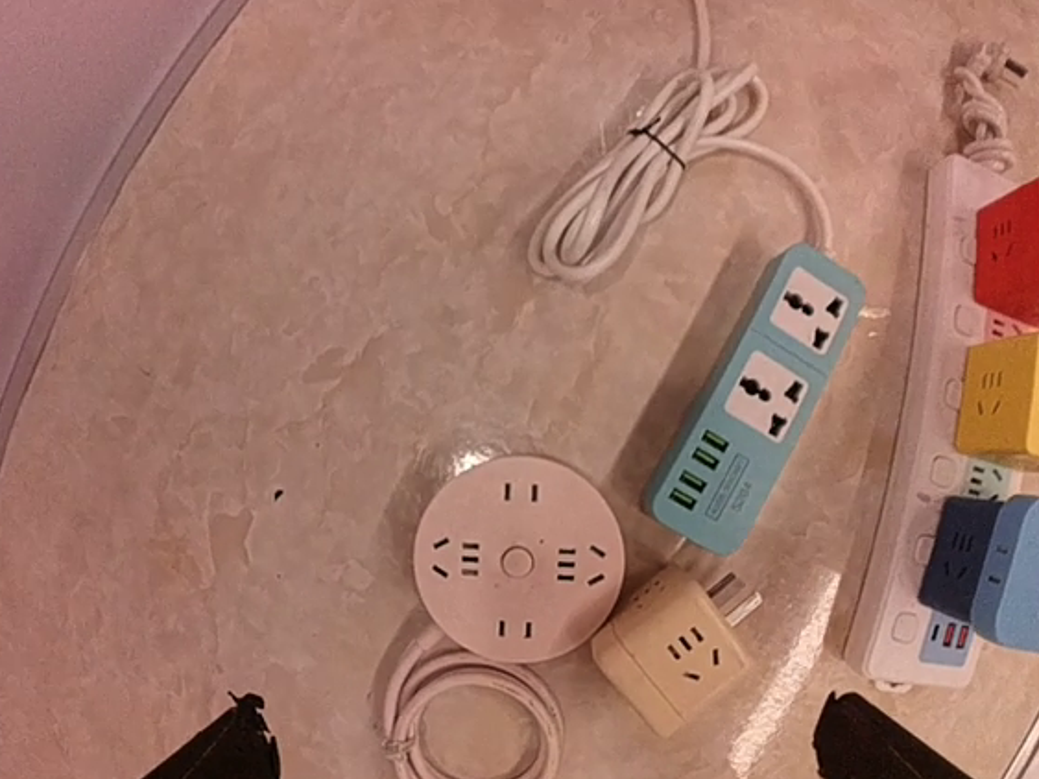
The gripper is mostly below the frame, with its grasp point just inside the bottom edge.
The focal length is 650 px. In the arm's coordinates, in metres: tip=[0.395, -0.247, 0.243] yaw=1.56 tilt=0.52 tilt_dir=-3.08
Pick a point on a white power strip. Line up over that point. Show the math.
White power strip: pixel (905, 643)
Where the gripper would land: (559, 559)
Error right in the picture ≈ 0.182 m
Error up in the picture ≈ -0.056 m
Picture right, in the arm's axes = (cos(yaw), sin(yaw)) = (cos(1.56), sin(1.56)) = (0.011, 1.000)
Picture up, in the arm's axes = (-sin(yaw), cos(yaw)) = (-1.000, 0.011)
Move = error right · picture right + error up · picture up = 0.182 · (0.011, 1.000) + (-0.056) · (-1.000, 0.011) = (0.058, 0.181) m
Target = tip + move = (0.395, -0.247) + (0.058, 0.181) = (0.453, -0.066) m
Distance to move = √(0.058² + 0.181²) = 0.190 m
Lined up already (within 0.02 m)? 0.190 ≥ 0.02, so no
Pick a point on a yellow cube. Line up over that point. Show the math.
Yellow cube: pixel (1036, 388)
Where the gripper would land: (559, 559)
Error right in the picture ≈ 0.221 m
Error up in the picture ≈ 0.070 m
Picture right, in the arm's axes = (cos(yaw), sin(yaw)) = (cos(1.56), sin(1.56)) = (0.011, 1.000)
Picture up, in the arm's axes = (-sin(yaw), cos(yaw)) = (-1.000, 0.011)
Move = error right · picture right + error up · picture up = 0.221 · (0.011, 1.000) + 0.070 · (-1.000, 0.011) = (-0.068, 0.222) m
Target = tip + move = (0.395, -0.247) + (-0.068, 0.222) = (0.327, -0.025) m
Distance to move = √((-0.068)² + 0.222²) = 0.232 m
Lined up already (within 0.02 m)? 0.232 ≥ 0.02, so no
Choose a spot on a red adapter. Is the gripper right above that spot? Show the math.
Red adapter: pixel (1027, 231)
Where the gripper would land: (559, 559)
Error right in the picture ≈ 0.239 m
Error up in the picture ≈ 0.151 m
Picture right, in the arm's axes = (cos(yaw), sin(yaw)) = (cos(1.56), sin(1.56)) = (0.011, 1.000)
Picture up, in the arm's axes = (-sin(yaw), cos(yaw)) = (-1.000, 0.011)
Move = error right · picture right + error up · picture up = 0.239 · (0.011, 1.000) + 0.151 · (-1.000, 0.011) = (-0.148, 0.241) m
Target = tip + move = (0.395, -0.247) + (-0.148, 0.241) = (0.247, -0.006) m
Distance to move = √((-0.148)² + 0.241²) = 0.283 m
Lined up (within 0.02 m)? 0.283 ≥ 0.02, so no
